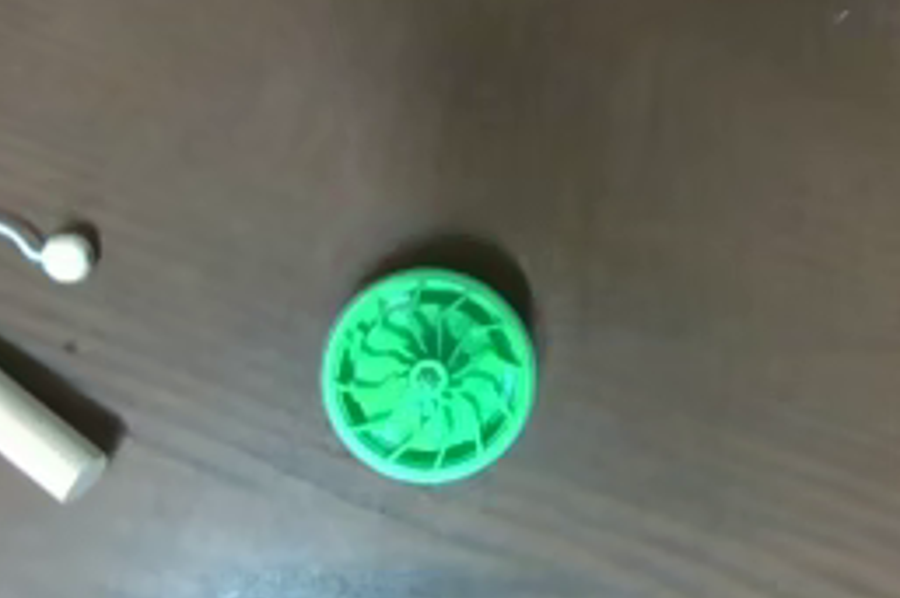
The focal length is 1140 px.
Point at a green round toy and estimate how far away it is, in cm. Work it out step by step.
Pixel: (432, 361)
Endpoints: (428, 271), (428, 484)
Apparent size = 484 - 271 = 213 px
True size: about 5.2 cm
Distance = focal length * true size / apparent size = 1140 * 5.2 / 213 = 27.8 cm
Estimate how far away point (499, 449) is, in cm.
27.9
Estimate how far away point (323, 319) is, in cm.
29.7
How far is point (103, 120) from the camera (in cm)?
29.0
